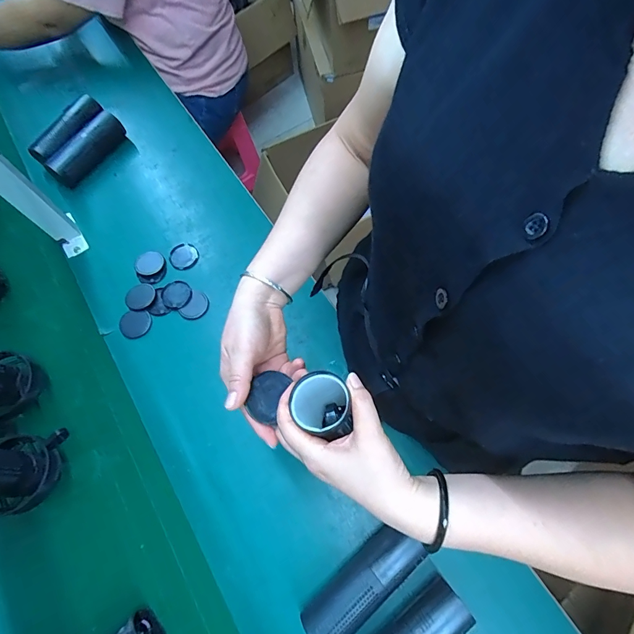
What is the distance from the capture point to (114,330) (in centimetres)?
61.2

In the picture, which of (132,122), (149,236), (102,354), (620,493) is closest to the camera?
(620,493)

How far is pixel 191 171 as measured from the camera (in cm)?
74.0

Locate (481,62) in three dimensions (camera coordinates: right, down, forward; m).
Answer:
(0.081, -0.125, 0.184)

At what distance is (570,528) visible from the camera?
26.8 cm

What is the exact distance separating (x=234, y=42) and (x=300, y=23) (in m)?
0.82

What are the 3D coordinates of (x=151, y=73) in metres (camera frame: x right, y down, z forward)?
(-0.408, -0.597, 0.924)

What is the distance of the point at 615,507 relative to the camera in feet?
0.89

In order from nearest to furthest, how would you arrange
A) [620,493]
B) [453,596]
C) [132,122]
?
[620,493], [453,596], [132,122]

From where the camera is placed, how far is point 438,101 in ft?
0.66

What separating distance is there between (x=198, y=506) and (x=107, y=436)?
7.33 inches

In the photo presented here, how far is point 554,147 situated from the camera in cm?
16.6

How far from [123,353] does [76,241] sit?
246 millimetres

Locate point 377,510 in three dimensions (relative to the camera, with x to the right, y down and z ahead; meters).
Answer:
(0.048, 0.151, 0.294)

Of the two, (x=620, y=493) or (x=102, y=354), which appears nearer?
(x=620, y=493)

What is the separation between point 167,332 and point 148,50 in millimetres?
742

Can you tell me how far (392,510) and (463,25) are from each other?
12.31 inches

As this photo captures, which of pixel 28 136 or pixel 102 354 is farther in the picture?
pixel 28 136

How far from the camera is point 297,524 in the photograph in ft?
1.64

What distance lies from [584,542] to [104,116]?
0.93 m

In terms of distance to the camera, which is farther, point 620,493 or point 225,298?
point 225,298

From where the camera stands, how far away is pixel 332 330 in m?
0.61

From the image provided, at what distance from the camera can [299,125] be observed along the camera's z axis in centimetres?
182.2
